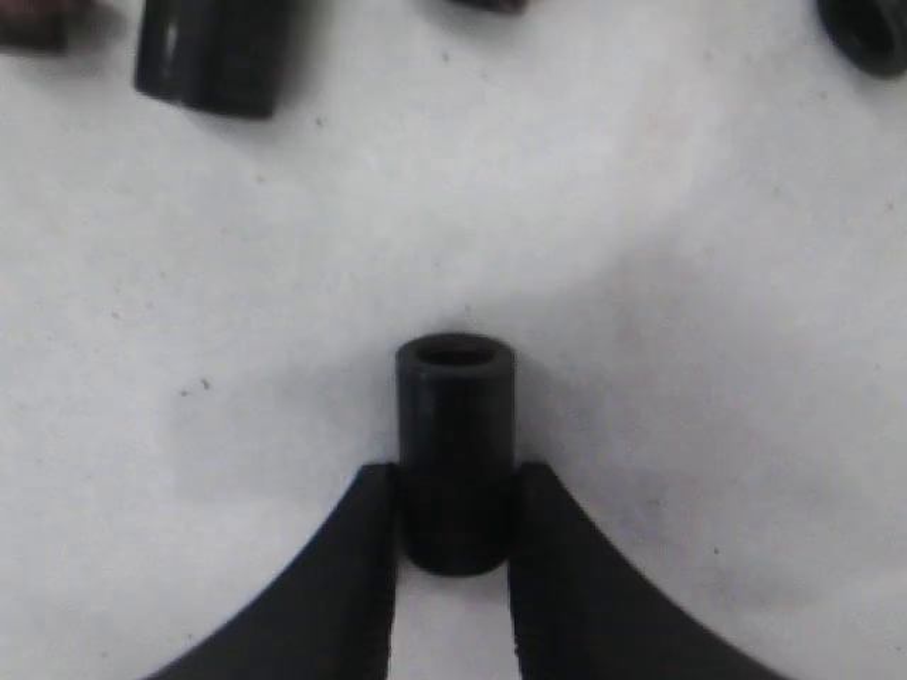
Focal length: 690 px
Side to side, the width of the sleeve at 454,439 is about 0.7 inches.
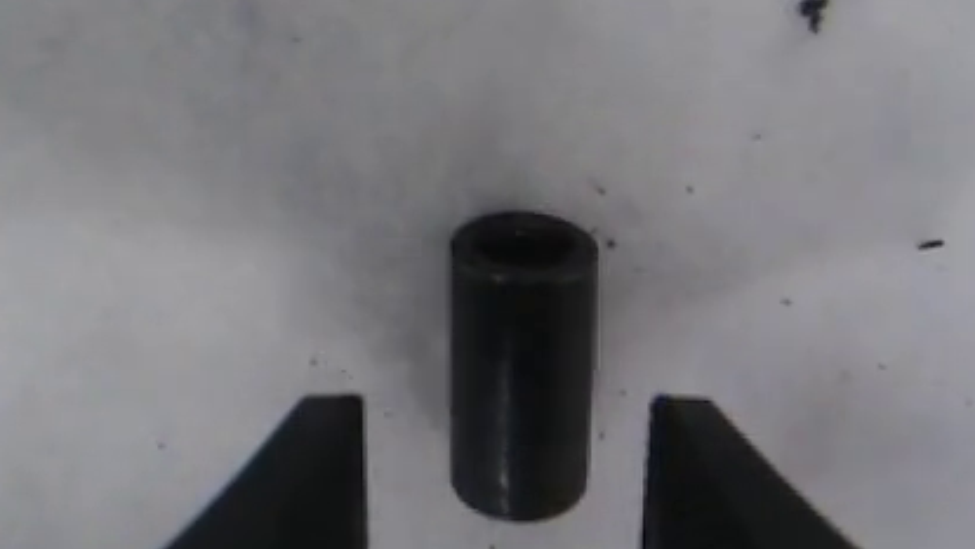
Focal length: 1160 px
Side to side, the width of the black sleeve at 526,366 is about 0.7 inches.
